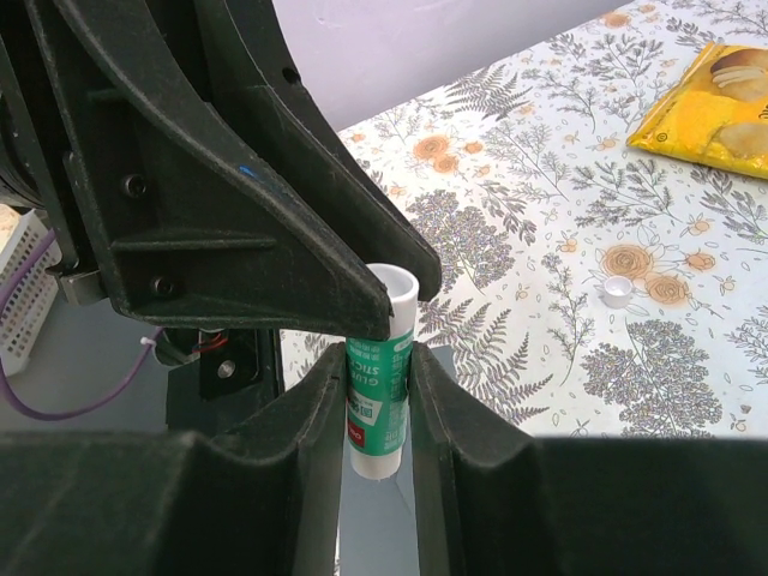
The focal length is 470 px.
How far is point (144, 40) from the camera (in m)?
0.112
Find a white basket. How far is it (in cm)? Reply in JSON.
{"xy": [25, 312], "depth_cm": 60.8}
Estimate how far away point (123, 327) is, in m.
0.589
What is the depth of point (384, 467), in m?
0.154
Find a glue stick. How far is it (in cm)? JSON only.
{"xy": [379, 365], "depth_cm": 12.9}
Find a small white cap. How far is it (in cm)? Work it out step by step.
Pixel: (617, 288)
Edges: (618, 276), (618, 307)
Span in pixels = 307 − 276 = 31 px
Physical span ≈ 2.6 cm
Distance from the camera = focal length × physical span / span in pixels = 470 × 2.6 / 31 = 39.4 cm
